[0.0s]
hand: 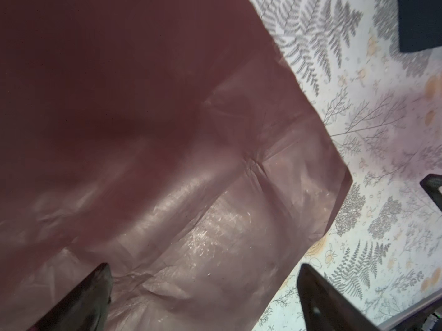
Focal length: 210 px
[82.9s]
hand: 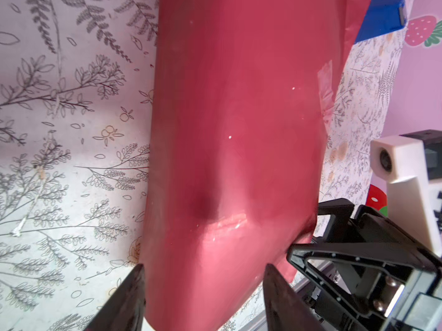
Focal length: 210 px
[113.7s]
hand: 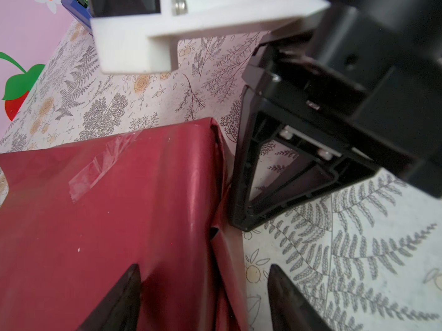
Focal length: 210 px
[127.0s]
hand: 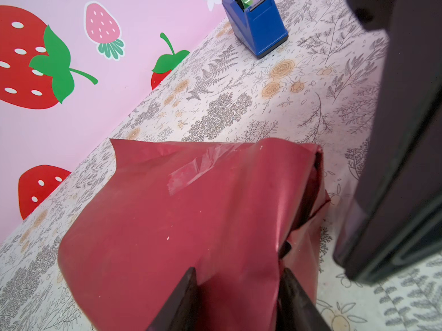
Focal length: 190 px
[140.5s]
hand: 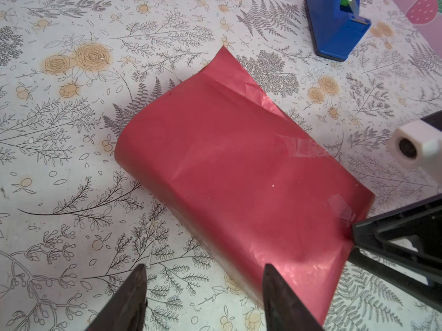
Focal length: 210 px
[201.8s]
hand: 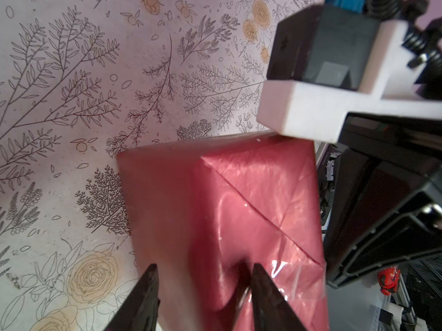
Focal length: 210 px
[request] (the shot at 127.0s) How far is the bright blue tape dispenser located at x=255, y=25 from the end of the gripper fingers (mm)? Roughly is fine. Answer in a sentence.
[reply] The distance separating the bright blue tape dispenser located at x=255, y=25 from the fingertips is 334 mm.
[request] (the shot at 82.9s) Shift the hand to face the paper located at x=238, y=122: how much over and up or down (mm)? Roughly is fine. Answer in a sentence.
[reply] For the TCP to aim directly at the paper located at x=238, y=122, the required in-plane correction is 19 mm right and 52 mm up.
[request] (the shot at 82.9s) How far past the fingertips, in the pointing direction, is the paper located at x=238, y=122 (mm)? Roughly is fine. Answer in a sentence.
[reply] Along where the gripper points, the separation between its tips and the paper located at x=238, y=122 is 46 mm.
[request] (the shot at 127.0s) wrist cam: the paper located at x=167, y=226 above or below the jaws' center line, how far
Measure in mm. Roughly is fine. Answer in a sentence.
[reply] The up/down offset of the paper located at x=167, y=226 from the tool axis, in the gripper frame, is 2 mm up.
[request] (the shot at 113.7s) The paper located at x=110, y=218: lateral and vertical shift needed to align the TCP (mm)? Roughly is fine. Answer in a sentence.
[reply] Lining up the fingers on the paper located at x=110, y=218 means moving them 54 mm left and 4 mm up.
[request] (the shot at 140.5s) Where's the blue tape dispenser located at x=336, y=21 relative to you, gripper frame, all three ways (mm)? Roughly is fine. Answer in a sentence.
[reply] Using the gripper's own axes, the move from the fingertips to the blue tape dispenser located at x=336, y=21 is 223 mm right, 119 mm up and 340 mm forward.
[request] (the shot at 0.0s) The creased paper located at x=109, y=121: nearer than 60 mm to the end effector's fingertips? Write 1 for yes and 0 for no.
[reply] 0
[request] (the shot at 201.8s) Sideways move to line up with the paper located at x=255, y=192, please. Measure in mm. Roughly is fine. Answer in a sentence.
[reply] The lateral shift required before the jaws line up with the paper located at x=255, y=192 is 22 mm right.
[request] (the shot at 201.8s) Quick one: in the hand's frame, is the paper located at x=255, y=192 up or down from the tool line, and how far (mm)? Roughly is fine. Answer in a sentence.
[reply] The up/down move of the end effector in its own frame that lines it up with the paper located at x=255, y=192 is 35 mm up.
